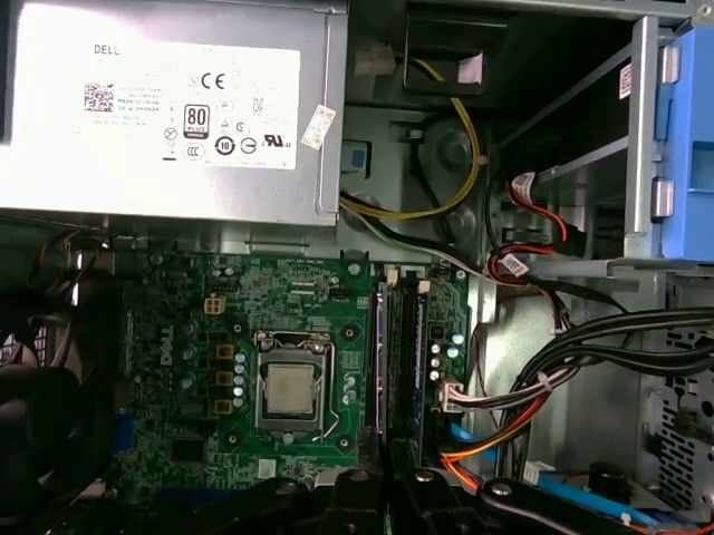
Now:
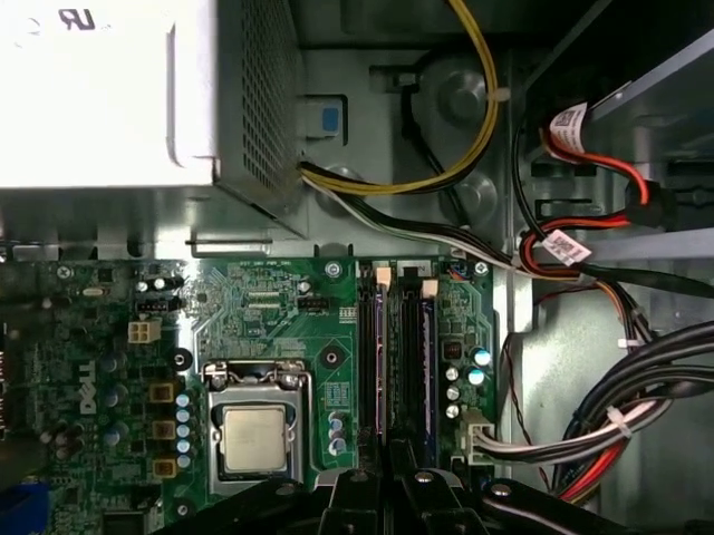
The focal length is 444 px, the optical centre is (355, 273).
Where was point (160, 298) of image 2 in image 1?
[227, 282]
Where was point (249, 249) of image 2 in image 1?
[291, 249]
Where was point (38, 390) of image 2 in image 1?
[129, 345]
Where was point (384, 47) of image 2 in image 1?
[400, 108]
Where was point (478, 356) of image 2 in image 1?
[454, 337]
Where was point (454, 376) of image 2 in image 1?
[437, 350]
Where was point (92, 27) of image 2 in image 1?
[280, 145]
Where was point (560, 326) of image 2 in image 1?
[515, 320]
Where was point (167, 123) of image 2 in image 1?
[315, 194]
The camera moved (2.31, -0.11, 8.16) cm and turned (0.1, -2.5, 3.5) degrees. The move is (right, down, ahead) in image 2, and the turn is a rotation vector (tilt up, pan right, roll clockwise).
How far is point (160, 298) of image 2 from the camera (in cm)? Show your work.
Match in image 1: (227, 282)
Lens distortion: small
Without the rotation = (227, 282) rotated by (-0.1, 2.5, -3.5) degrees = (249, 290)
Parallax in x = 249 − 160 = 89 px
Pixels from centre = 249 − 355 = -106 px
Depth = (focal length × move right − pixels from centre × move ahead) ÷ parallax = (444 × 2.31 − (-106) × 8.16) ÷ 89 = (1025.64 − (-864.96)) ÷ 89 = 1890.6 ÷ 89 = 21.2 cm
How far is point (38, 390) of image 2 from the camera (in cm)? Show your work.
Match in image 1: (129, 345)
Lens distortion: small
Without the rotation = (129, 345) rotated by (-0.1, 2.5, -3.5) degrees = (157, 357)
Parallax in x = 157 − 38 = 119 px
Pixels from centre = 157 − 355 = -198 px
Depth = (focal length × move right − pixels from centre × move ahead) ÷ parallax = (444 × 2.31 − (-198) × 8.16) ÷ 119 = (1025.64 − (-1615.68)) ÷ 119 = 2641.32 ÷ 119 = 22.2 cm
